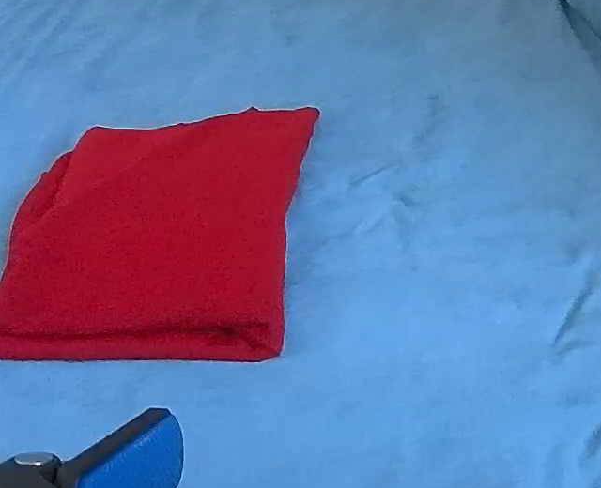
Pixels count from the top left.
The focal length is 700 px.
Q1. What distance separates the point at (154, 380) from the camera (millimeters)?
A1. 457 millimeters.

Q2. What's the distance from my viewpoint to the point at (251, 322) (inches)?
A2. 18.8 inches.

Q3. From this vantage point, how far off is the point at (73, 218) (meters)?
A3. 0.576 meters.

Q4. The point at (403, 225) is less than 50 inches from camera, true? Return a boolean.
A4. True

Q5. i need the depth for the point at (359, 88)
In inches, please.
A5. 30.2 inches.

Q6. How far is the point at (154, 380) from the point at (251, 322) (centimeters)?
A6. 7.8 centimeters.

